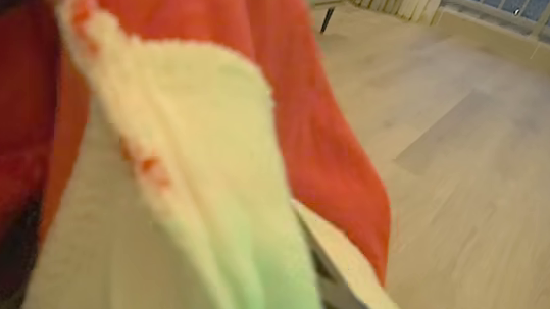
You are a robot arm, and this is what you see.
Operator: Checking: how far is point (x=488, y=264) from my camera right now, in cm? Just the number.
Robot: 133.5
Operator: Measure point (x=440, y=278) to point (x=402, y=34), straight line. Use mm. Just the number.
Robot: 2409
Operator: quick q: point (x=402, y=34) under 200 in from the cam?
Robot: yes
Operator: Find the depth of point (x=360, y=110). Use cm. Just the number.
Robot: 195.2
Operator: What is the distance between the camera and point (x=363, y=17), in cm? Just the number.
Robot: 345.1
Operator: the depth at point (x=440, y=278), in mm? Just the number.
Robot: 1218
